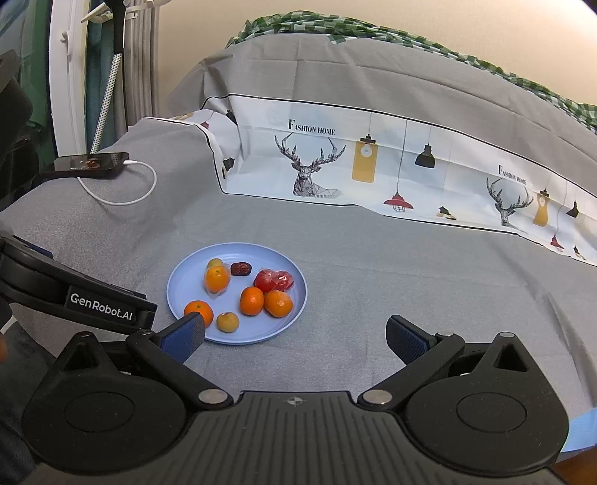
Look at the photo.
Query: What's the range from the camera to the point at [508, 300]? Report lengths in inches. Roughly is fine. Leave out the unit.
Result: 16
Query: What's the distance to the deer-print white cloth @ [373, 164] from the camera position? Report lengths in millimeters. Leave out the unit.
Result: 696
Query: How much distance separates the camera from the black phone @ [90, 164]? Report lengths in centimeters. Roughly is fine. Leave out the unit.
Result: 33
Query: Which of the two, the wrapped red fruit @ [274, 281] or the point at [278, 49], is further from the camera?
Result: point at [278, 49]
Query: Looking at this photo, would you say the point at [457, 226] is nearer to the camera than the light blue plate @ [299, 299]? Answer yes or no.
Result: no
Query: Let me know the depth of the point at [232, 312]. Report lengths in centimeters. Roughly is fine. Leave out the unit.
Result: 36
